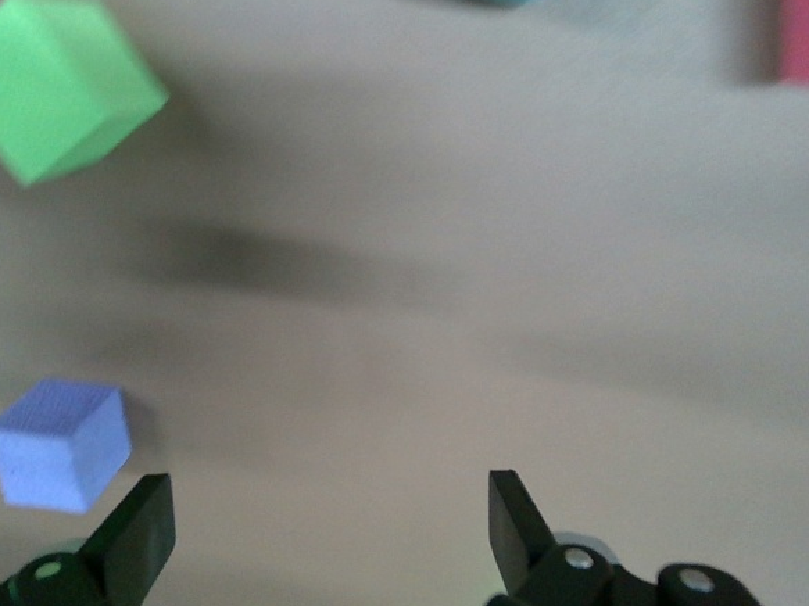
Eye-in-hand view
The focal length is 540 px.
Prompt: With 12 o'clock as straight ahead, which is closer to the direction of the light blue block @ x=57, y=447 for a viewer at the camera looking where it looks: 9 o'clock or 3 o'clock?
Response: 9 o'clock.

Prompt: If the photo were rotated a quarter turn clockwise, would the light blue block @ x=57, y=447 end up nearer the top or bottom?
Response: Top.

Prompt: Within the frame, could more equal-width items be lined up side by side to the left of the green block @ x=49, y=79 than to its right?
Response: No.

Prompt: Which side of the gripper, from the camera's view, would a correct description put the green block @ x=49, y=79 on, left or right?
Response: Left.

